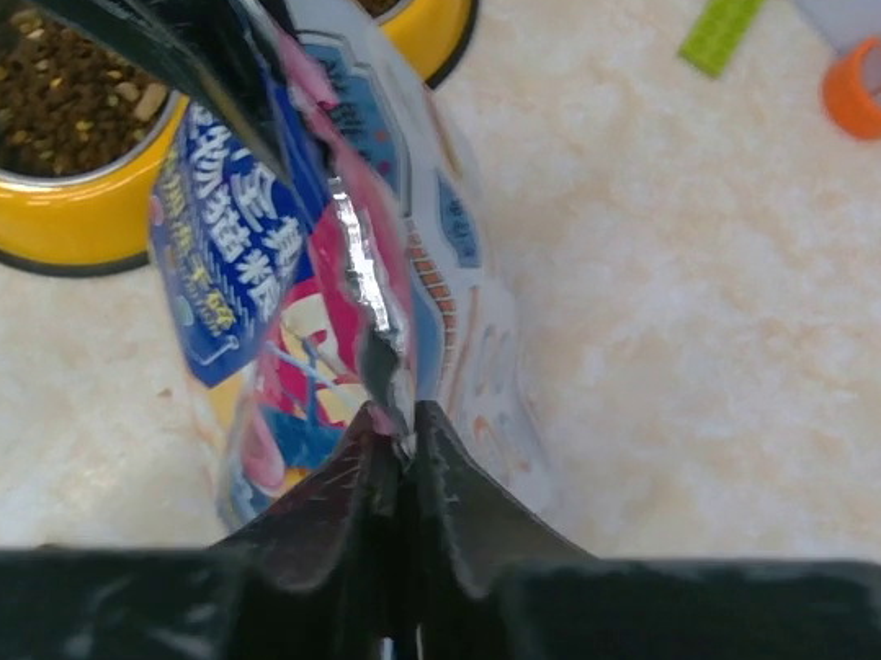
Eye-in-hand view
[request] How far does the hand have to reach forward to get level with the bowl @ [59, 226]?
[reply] about 21.1 cm
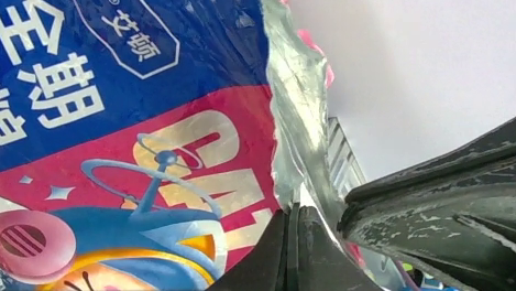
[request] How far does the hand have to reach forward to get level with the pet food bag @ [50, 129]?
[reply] about 2.6 cm
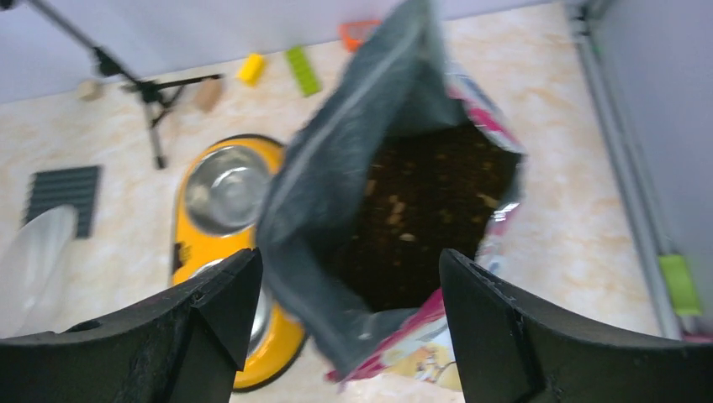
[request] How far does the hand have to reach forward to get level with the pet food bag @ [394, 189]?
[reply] about 21.6 cm
